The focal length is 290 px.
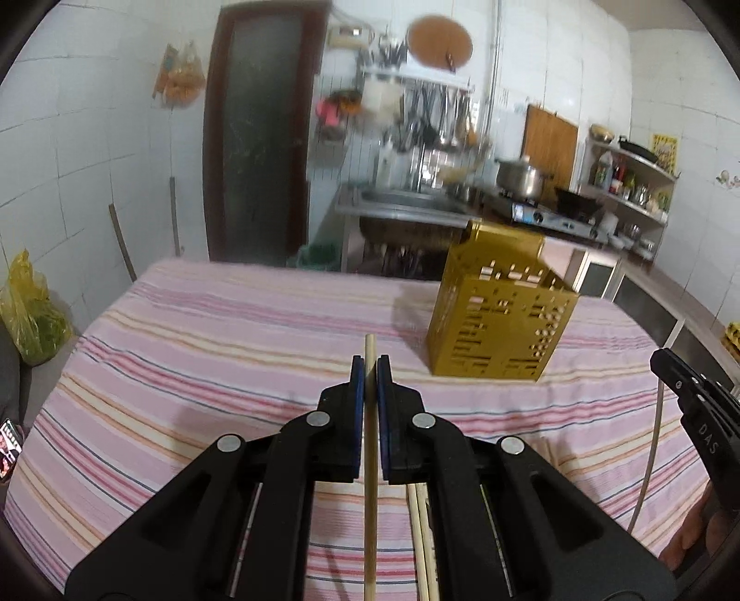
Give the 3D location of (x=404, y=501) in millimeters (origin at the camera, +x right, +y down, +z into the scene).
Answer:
(28, 166, 184)

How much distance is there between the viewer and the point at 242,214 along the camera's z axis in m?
1.52

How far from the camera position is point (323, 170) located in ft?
4.64

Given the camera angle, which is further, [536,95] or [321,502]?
[536,95]

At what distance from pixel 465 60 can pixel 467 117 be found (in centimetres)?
36.3

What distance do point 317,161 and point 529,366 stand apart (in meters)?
1.43

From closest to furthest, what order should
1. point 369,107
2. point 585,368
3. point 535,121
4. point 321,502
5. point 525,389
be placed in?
point 321,502 → point 525,389 → point 585,368 → point 369,107 → point 535,121

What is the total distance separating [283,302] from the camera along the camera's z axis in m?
0.40

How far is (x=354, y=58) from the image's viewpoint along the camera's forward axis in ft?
3.59

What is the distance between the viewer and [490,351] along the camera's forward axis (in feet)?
0.97

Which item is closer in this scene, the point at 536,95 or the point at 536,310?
the point at 536,310

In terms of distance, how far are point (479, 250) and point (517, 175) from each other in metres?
1.07

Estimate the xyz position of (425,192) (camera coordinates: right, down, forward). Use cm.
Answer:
(29.1, -53.3, 141.1)

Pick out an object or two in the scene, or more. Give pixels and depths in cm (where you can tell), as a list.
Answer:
- yellow perforated utensil holder (502, 310): 27.3 cm
- striped tablecloth (208, 352): 29.1 cm
- wooden chopstick (370, 486)

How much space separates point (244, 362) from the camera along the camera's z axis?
0.952 ft

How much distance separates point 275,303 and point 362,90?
3.917ft

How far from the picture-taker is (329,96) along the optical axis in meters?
1.16

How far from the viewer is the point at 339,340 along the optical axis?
346 mm
